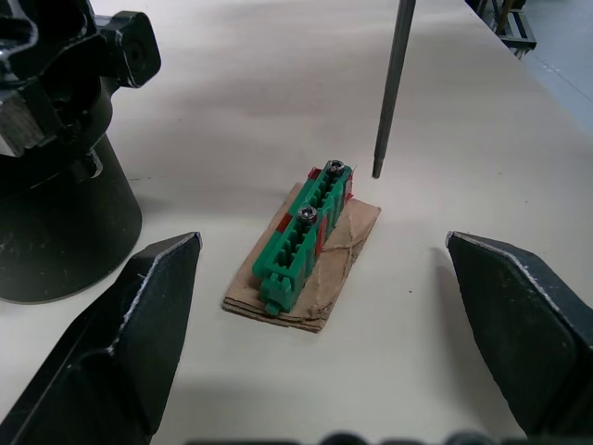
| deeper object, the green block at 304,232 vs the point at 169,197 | The point at 169,197 |
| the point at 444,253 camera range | 110 mm |
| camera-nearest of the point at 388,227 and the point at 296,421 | The point at 296,421 |
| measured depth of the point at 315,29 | 227 mm |
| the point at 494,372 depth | 79 mm |
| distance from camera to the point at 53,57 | 61 mm |
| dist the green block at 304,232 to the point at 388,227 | 31 mm |
